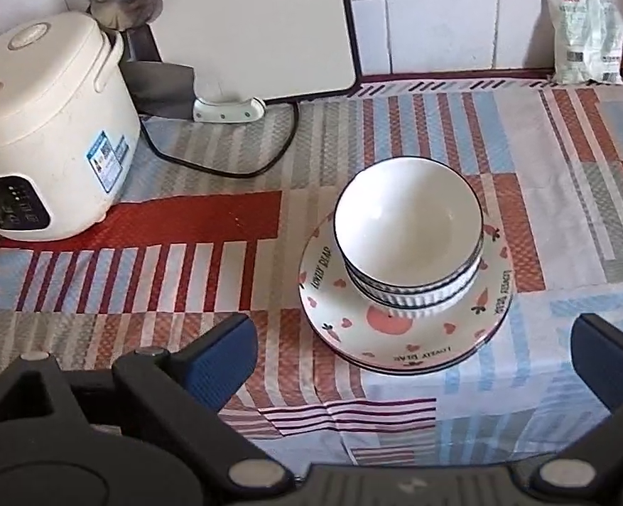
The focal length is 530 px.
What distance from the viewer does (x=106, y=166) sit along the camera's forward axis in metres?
0.633

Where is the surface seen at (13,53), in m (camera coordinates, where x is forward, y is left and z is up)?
(0.570, 0.392, 0.235)

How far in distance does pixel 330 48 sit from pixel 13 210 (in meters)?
0.461

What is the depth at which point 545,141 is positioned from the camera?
0.602m

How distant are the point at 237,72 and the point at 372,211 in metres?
0.380

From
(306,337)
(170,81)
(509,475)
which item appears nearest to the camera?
(509,475)

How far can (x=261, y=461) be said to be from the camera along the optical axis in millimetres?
68

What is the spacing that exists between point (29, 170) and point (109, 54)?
0.599 ft

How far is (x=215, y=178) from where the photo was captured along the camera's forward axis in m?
0.668

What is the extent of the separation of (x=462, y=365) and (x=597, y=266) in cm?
17.8

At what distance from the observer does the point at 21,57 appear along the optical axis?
555mm

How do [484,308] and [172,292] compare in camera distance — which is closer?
[484,308]

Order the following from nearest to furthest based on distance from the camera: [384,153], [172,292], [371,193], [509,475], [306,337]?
[509,475]
[371,193]
[306,337]
[172,292]
[384,153]

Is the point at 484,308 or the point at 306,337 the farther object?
the point at 306,337

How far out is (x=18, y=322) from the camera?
593mm

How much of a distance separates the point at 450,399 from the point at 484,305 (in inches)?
4.33

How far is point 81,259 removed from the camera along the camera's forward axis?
63.3 cm

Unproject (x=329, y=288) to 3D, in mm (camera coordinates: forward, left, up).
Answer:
(510, -17, -33)

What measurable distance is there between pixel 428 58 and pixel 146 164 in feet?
1.383

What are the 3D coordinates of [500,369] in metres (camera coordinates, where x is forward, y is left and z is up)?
(0.453, -0.166, -0.108)

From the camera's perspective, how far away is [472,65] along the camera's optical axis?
2.325 feet

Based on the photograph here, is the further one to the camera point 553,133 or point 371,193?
point 553,133

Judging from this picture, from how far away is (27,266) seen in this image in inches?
25.35
